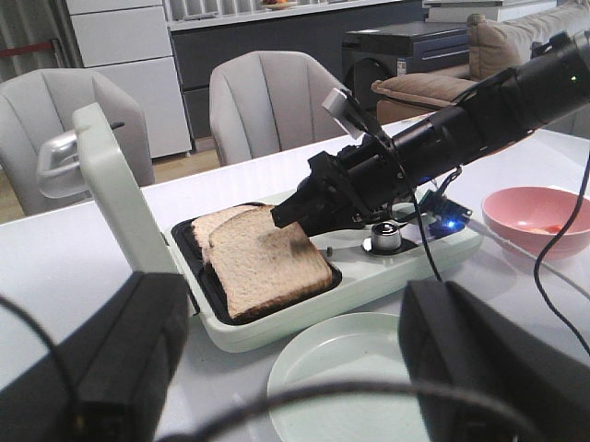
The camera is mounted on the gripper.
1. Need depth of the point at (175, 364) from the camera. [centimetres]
That's 10.0cm.
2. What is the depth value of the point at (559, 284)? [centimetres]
It's roughly 51.7cm from the lens.
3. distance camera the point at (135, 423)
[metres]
Roughly 0.075m from the viewpoint.
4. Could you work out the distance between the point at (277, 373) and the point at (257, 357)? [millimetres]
It's about 51mm.
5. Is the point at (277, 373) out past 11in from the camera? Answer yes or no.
Yes
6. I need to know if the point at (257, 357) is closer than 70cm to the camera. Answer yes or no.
Yes
